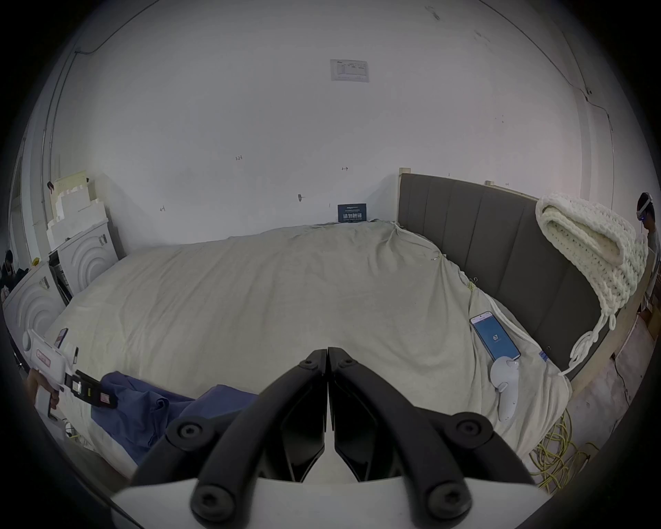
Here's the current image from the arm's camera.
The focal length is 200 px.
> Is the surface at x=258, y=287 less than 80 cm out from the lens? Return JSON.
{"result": true}
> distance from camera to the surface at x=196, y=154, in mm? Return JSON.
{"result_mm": 880}
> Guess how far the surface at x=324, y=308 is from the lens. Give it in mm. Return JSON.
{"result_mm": 486}
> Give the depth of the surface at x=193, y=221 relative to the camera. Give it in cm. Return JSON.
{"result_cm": 106.2}
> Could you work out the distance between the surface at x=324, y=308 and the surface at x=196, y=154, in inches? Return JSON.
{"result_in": 46.7}
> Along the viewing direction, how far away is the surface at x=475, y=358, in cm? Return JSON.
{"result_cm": 29.5}
